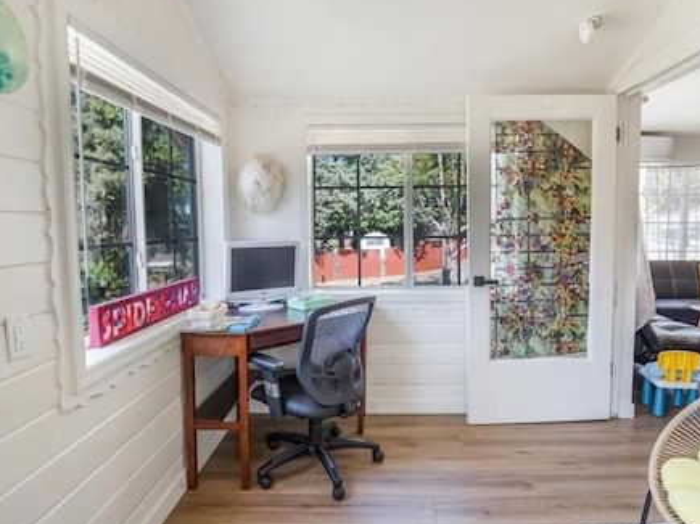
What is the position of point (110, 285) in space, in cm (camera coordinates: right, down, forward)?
(-101, 10, 204)

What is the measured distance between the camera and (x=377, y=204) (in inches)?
124

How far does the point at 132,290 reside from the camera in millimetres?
2210

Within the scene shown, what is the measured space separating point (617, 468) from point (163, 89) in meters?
2.87

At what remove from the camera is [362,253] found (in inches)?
126

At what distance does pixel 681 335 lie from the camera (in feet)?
11.0

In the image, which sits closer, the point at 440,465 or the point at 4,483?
the point at 4,483

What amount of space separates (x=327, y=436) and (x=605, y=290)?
1857 millimetres

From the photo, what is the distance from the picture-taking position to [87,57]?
1631 millimetres

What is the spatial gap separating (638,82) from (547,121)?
0.50 metres

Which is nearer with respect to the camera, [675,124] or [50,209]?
[50,209]

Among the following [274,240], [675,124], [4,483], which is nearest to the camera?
[4,483]

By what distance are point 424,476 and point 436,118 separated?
215 cm

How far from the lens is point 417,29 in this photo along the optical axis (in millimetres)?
2435

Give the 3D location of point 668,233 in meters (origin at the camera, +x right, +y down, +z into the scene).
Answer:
(3.55, -0.31, 5.03)

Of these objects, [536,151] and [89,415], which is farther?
[536,151]

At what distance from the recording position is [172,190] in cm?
259

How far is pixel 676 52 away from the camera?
2.18 meters

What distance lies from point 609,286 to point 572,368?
0.55 metres

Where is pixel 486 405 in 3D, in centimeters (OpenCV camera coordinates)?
(86, 89, 288)

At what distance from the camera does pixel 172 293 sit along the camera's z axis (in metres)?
2.31

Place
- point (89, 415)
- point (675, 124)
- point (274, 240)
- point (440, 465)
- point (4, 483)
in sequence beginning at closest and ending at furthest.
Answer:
point (4, 483) → point (89, 415) → point (440, 465) → point (274, 240) → point (675, 124)

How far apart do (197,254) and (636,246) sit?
270cm
